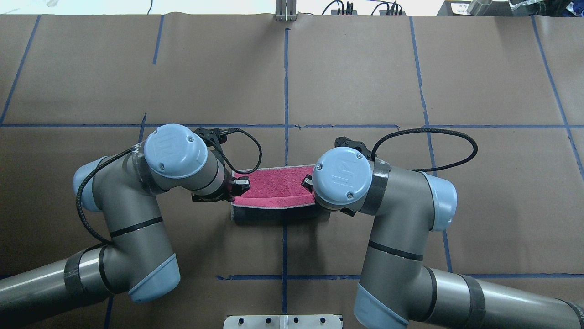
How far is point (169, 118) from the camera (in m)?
0.898
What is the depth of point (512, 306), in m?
0.427
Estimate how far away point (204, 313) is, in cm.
72.7
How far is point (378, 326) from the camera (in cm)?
41.1
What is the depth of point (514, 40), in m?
1.012
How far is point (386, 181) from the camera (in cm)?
43.1
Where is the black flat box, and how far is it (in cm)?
(448, 8), 110.9 cm
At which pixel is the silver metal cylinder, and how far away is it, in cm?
(477, 7), 107.9 cm
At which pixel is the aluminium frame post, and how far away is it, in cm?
(285, 10), 98.9 cm
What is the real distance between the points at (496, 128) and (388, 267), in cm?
69.8
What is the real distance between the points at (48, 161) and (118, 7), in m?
0.663
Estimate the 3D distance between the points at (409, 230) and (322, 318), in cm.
39.6
